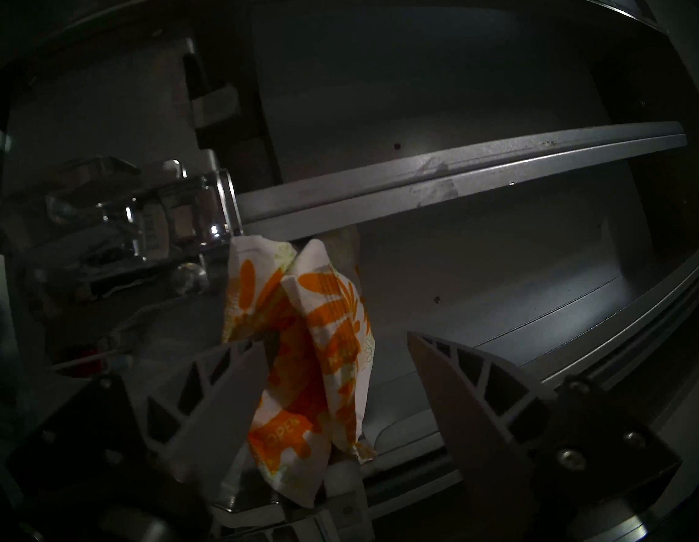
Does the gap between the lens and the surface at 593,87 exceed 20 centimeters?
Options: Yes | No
Yes
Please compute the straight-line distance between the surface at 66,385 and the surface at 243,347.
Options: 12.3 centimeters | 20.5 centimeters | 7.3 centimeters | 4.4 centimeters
7.3 centimeters
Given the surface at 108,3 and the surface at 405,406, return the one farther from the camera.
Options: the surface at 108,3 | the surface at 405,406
the surface at 405,406
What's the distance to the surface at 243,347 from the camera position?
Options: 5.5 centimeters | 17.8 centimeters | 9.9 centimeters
9.9 centimeters
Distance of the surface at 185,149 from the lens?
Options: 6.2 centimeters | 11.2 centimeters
11.2 centimeters
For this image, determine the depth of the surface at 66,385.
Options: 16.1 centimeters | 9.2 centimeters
9.2 centimeters
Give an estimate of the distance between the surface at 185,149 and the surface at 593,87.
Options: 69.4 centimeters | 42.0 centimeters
42.0 centimeters
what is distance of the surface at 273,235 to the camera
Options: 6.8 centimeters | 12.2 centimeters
12.2 centimeters
